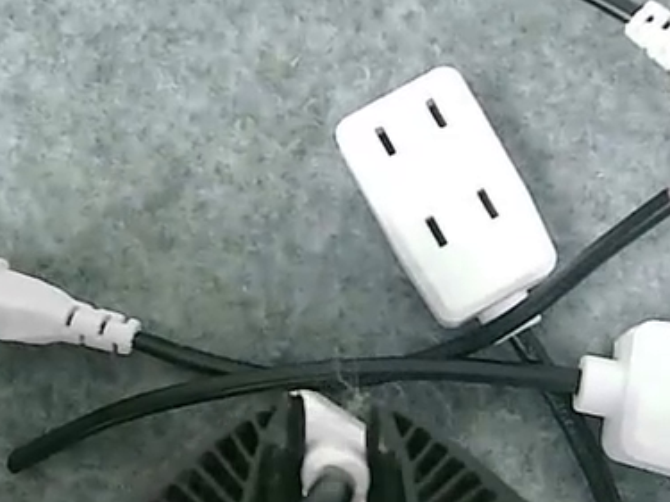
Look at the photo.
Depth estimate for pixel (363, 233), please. about 18.7 centimeters
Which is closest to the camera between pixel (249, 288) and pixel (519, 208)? pixel (519, 208)
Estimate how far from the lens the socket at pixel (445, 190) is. about 16.6 centimeters
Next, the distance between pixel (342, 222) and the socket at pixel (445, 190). about 3.1 centimeters
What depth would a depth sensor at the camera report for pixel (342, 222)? about 18.8 centimeters
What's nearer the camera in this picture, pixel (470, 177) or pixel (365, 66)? pixel (470, 177)
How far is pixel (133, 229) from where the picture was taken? about 19.6 centimeters
